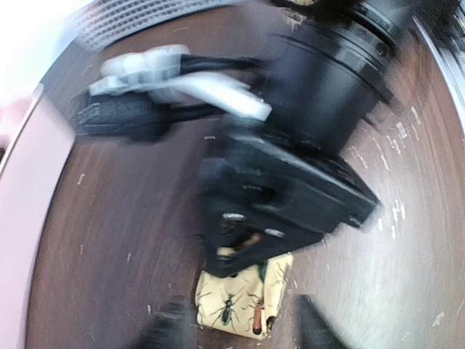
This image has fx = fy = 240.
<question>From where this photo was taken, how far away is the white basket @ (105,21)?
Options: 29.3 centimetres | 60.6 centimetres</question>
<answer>29.3 centimetres</answer>
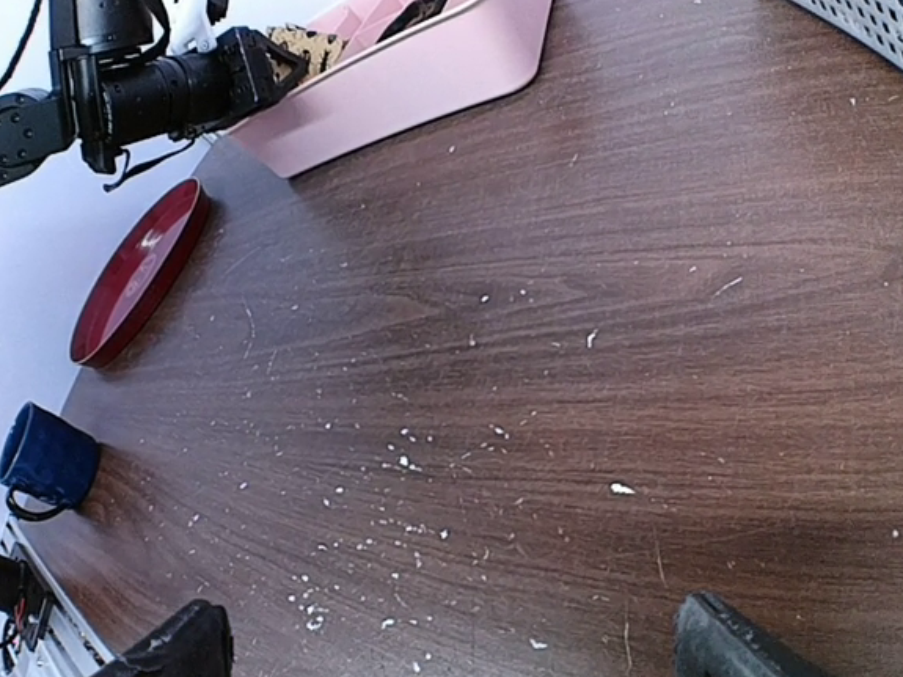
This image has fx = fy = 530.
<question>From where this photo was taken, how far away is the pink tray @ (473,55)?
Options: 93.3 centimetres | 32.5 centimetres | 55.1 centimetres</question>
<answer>32.5 centimetres</answer>
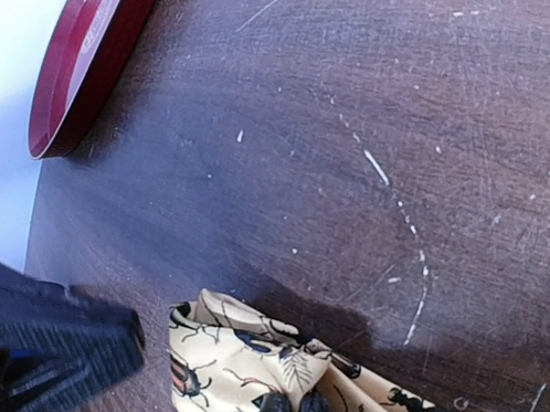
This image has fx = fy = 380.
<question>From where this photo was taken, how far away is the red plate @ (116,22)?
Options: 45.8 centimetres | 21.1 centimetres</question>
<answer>21.1 centimetres</answer>
